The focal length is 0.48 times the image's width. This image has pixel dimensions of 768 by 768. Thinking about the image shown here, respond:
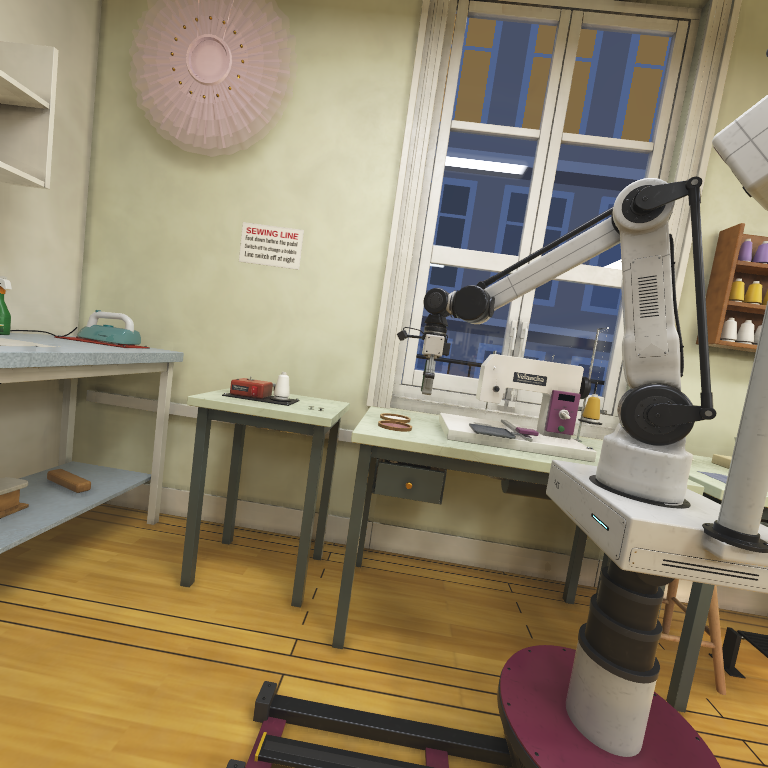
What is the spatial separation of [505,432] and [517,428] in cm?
4.5

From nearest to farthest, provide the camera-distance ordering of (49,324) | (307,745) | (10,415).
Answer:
(307,745) < (10,415) < (49,324)

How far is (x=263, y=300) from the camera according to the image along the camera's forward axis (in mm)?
1997

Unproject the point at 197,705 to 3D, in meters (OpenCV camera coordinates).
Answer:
(-0.523, 0.902, 1.081)

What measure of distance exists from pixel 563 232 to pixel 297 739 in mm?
7884

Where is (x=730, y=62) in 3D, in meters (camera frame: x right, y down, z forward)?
(1.595, -1.480, 1.774)

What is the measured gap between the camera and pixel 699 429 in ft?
6.269

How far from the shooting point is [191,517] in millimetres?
1529

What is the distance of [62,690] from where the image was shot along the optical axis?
106.9 cm

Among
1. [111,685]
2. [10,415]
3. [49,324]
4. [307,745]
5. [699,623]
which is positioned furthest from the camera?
[49,324]

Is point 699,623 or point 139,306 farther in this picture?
point 139,306

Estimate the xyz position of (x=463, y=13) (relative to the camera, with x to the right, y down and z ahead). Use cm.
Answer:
(38.8, -180.7, 187.9)

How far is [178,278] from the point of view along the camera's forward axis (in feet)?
6.613

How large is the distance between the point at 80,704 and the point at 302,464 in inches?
46.02

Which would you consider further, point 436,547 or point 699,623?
point 436,547

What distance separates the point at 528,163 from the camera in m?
6.867

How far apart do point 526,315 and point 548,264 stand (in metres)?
1.060

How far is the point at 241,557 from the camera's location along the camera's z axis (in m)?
1.812

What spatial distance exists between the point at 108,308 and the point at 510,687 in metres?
2.393

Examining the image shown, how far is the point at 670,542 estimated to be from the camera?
68.5 centimetres

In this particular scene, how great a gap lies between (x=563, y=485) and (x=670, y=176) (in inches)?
71.02

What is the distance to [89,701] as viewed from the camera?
1049 millimetres

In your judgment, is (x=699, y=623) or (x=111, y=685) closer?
(x=111, y=685)
